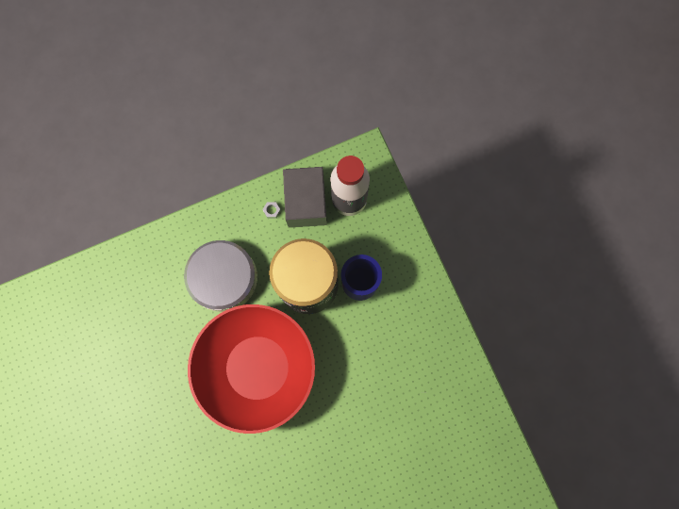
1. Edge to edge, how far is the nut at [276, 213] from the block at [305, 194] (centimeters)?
Approx. 0.9 cm
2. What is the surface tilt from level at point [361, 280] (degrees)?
Approx. 0 deg
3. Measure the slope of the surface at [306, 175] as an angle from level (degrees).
Approx. 0 deg
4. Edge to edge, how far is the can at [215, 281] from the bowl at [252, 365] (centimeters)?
Approx. 1.4 cm
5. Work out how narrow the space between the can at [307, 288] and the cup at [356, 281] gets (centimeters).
Approx. 0.4 cm
